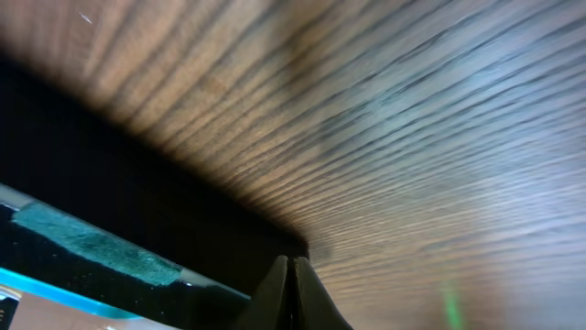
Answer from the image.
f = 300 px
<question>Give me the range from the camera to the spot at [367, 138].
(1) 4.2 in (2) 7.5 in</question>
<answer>1</answer>
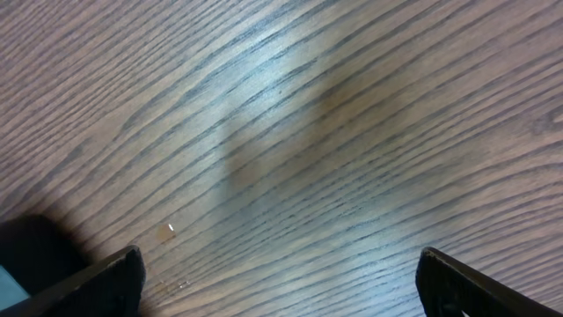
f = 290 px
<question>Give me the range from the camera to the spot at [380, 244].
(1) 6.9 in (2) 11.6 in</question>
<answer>1</answer>
